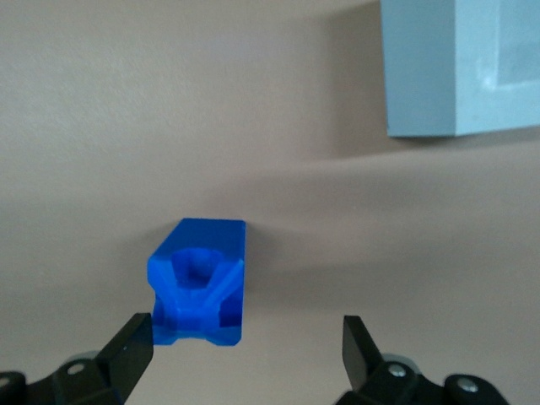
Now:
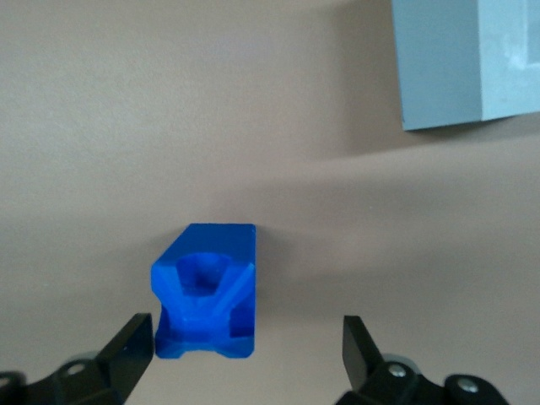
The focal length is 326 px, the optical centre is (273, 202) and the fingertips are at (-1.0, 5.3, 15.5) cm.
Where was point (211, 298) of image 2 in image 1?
[203, 291]
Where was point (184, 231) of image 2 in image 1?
[177, 226]
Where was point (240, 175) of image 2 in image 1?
[232, 174]
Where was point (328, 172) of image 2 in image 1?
[316, 173]
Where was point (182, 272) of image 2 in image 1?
[177, 266]
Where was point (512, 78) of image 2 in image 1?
[483, 97]
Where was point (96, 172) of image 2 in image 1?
[92, 166]
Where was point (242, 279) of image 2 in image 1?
[232, 274]
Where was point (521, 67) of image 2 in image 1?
[492, 88]
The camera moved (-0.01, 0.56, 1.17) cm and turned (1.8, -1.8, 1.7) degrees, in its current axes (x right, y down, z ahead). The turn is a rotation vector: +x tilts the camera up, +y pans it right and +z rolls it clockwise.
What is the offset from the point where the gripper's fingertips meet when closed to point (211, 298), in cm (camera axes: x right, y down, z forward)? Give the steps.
Same point in image 1: (203, 291)
Lens distortion: small
Corrected for the turn = (203, 291) rotated by (-1.8, 1.8, -1.7) degrees = (216, 303)
Shift in x = 216 - 211 = 5 px, too small to triangulate
Estimated depth ~ 13.3 cm
Right of the camera = (x - centre x) * depth / focal length = (211 - 273) * 13.3 / 326 = -2.5 cm
Down from the camera = (y - centre y) * depth / focal length = (298 - 202) * 13.3 / 326 = 3.9 cm
Offset = (right, down, depth) - fingertips = (-2.5, 3.9, 13.3) - (-1.0, 5.3, 15.5) = (-1.5, -1.4, -2.2) cm
Would closing now pinch that exact spot? maybe
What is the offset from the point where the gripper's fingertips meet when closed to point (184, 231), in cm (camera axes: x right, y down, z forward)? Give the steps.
Same point in image 1: (177, 226)
Lens distortion: small
Corrected for the turn = (177, 226) rotated by (-1.8, 1.8, -1.7) degrees = (189, 239)
Shift in y = 239 - 231 = 8 px, too small to triangulate
Estimated depth ~ 19.3 cm
Right of the camera = (x - centre x) * depth / focal length = (184 - 273) * 19.3 / 326 = -5.3 cm
Down from the camera = (y - centre y) * depth / focal length = (231 - 202) * 19.3 / 326 = 1.7 cm
Offset = (right, down, depth) - fingertips = (-5.3, 1.7, 19.3) - (-1.0, 5.3, 15.5) = (-4.3, -3.6, 3.8) cm
Would closing now pinch that exact spot? no
